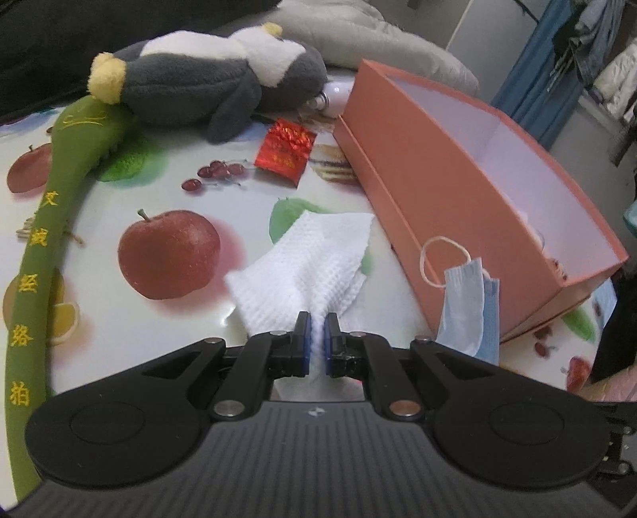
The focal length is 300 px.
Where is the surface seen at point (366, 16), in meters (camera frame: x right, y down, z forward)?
(0.190, -0.917, 0.893)

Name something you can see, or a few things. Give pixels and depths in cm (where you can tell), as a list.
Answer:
- white waffle cloth (307, 263): 18.8 cm
- long green padded stick (48, 239)
- fruit-print desk (120, 319): 16.7 cm
- grey-and-white plush penguin (215, 84): 26.9 cm
- red foil packet (285, 150): 31.4 cm
- pink box (458, 191): 20.5 cm

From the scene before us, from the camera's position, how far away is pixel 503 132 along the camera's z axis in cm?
43.4

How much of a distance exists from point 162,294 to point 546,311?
0.27 meters

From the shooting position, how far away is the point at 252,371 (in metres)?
0.08

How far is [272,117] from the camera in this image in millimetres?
384

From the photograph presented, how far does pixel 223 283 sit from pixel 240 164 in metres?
0.15

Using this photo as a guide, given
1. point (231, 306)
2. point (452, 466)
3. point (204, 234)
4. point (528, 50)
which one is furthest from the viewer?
point (528, 50)

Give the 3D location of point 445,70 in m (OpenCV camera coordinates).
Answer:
(0.389, -0.546, 0.726)

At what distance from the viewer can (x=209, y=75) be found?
25.8cm

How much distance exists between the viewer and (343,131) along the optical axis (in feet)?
1.23

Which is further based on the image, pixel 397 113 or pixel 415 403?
pixel 397 113

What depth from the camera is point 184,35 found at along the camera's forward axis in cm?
25.4

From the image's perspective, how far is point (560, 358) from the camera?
248mm

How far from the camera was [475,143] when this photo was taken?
18.55 inches

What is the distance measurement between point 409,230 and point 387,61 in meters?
0.58

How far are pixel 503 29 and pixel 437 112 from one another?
194.1 centimetres

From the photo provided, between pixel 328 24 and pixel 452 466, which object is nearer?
pixel 452 466
